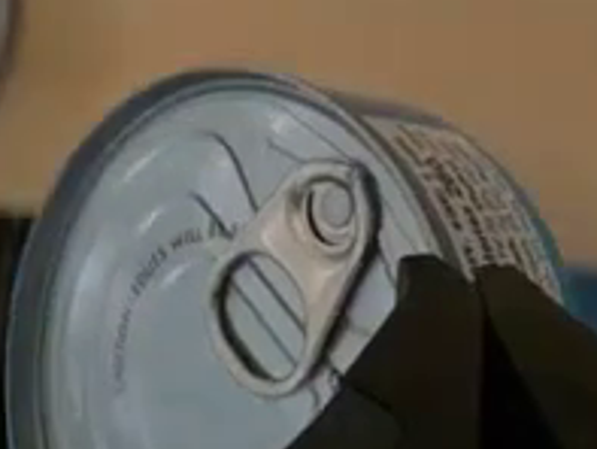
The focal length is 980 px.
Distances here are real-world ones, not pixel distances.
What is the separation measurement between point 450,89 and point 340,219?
0.08 meters

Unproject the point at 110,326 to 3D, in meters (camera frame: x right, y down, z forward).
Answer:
(-0.026, 0.014, 0.141)

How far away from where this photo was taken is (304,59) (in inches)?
8.44

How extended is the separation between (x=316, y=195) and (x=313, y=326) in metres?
0.02

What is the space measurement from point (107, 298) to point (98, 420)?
0.02 metres

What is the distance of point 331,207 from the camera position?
126 millimetres

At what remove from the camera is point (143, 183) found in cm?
14.0

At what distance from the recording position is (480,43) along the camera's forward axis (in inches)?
7.71

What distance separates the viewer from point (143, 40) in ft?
0.77

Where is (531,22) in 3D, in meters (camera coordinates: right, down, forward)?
(0.047, -0.041, 0.192)

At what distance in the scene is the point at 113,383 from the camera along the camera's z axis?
14.0 centimetres

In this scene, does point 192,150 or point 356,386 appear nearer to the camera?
point 356,386

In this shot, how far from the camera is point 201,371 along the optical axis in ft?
0.44

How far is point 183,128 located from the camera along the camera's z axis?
0.453 ft

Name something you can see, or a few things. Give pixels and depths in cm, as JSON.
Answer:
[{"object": "held tin", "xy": [195, 317], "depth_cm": 13.4}]

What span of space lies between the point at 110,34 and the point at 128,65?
10 mm

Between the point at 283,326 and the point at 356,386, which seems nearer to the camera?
the point at 356,386
